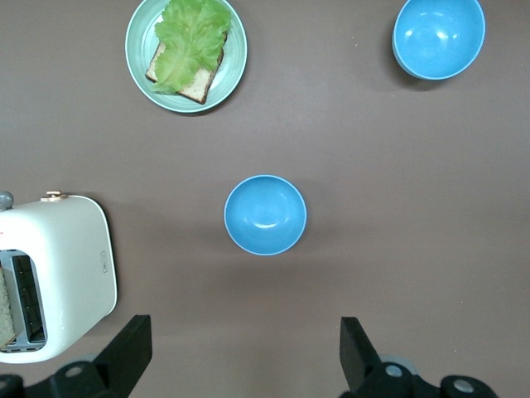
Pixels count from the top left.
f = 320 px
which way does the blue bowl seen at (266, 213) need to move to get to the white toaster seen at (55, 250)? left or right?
Left
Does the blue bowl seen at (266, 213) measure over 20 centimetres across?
No
